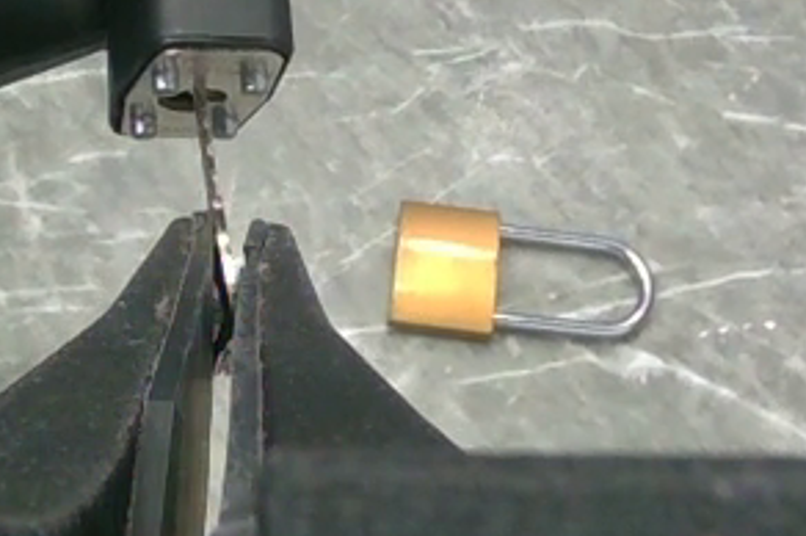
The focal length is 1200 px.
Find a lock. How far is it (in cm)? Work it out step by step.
Position in the image: (454, 241)
Edges: (396, 264), (653, 296)
Apparent span = √((653 - 396)² + (296 - 264)²) = 259 px
Physical span ≈ 11.7 cm
Distance from the camera = focal length × physical span / apparent span = 1200 × 11.7 / 259 = 54.2 cm
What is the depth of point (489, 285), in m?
0.519
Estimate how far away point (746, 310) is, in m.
0.529
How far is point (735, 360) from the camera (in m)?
0.519
